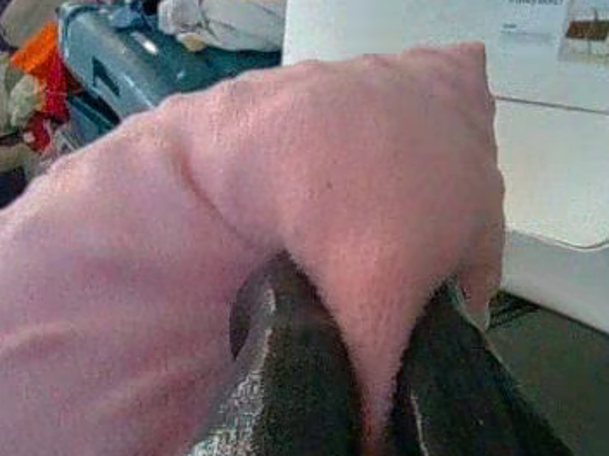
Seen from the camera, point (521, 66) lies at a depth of 0.426 m.
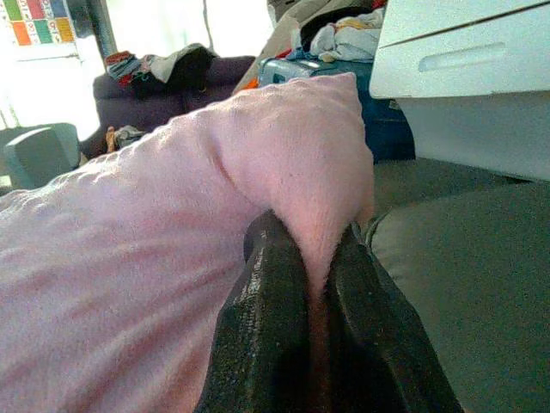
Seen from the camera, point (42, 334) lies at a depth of 0.084 m.
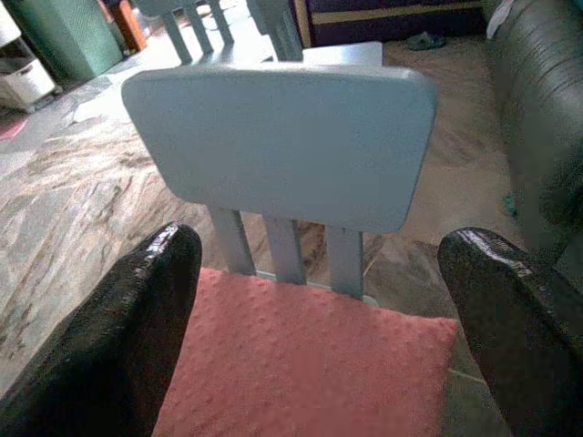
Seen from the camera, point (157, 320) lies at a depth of 0.072 m.
